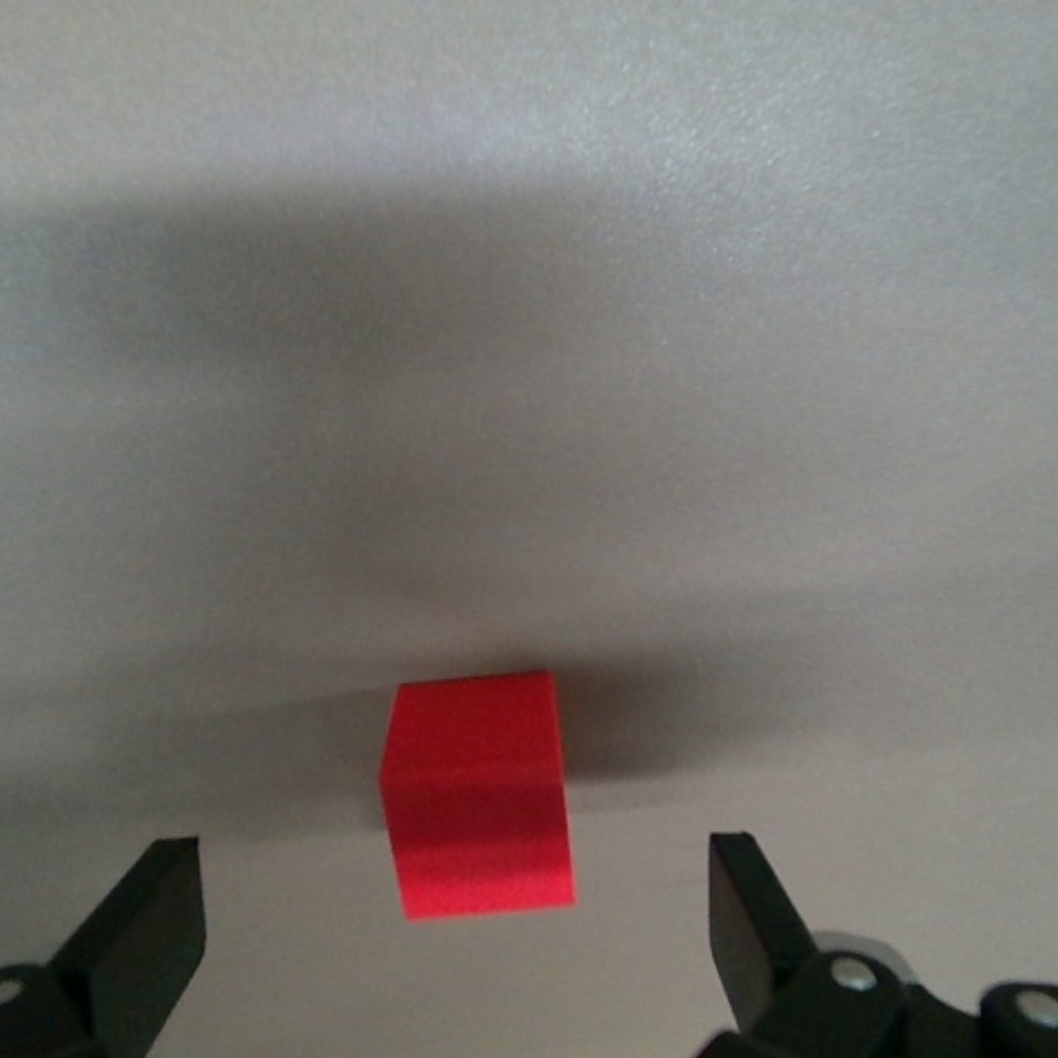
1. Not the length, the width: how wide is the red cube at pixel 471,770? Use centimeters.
3 centimeters
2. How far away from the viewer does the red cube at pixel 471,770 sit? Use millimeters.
165 millimeters
